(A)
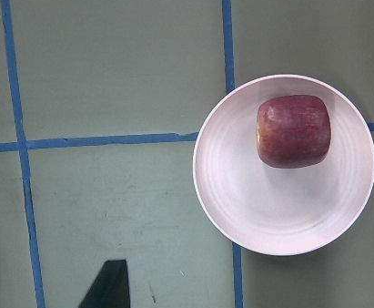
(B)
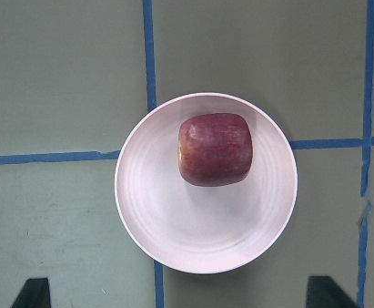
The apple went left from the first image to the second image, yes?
yes

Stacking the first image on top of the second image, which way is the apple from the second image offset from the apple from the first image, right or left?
left

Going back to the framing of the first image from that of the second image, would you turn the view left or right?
left

